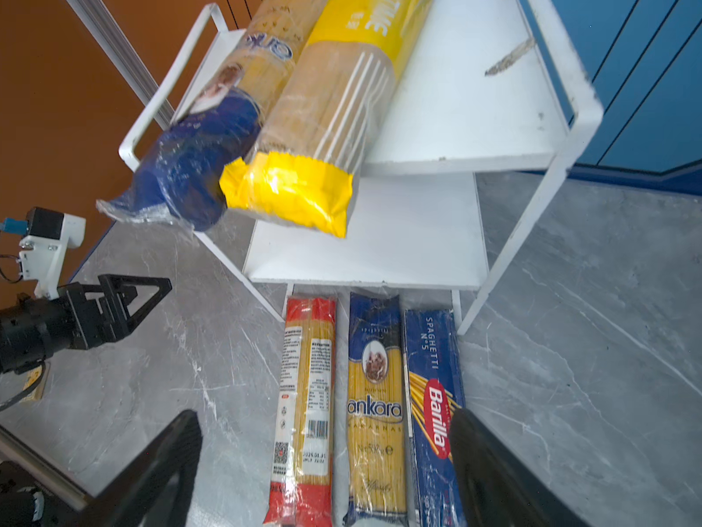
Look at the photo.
Quick one: fingertip distance to the blue-and-yellow bag at (375, 411)? Answer in a sentence.
The distance from the fingertips to the blue-and-yellow bag at (375, 411) is 34.2 cm.
Measured only along the gripper's pointing direction, how far away from the fingertips is the red bag at (310, 387)? Answer in a sentence.
Moving straight along its axis, the tool tip reaches the level of the red bag at (310, 387) after 24.3 cm.
What lateral offset separates the red bag at (310, 387) from the gripper's fingertips? Answer in a sentence.
Compared with the fingertips, the red bag at (310, 387) sits off to the side by 3.1 cm to the left.
Along the tool's pointing axis, how far past the tip is the dark blue bag at (432, 346)? Answer in a sentence.
In the gripper's forward direction, the gap from the tips to the dark blue bag at (432, 346) measures 26.1 cm.
Measure the sideways offset of the dark blue bag at (432, 346) from the jaws. Answer in a sentence.
The TCP must translate sideways to align with the dark blue bag at (432, 346), by 14.2 cm to the right.
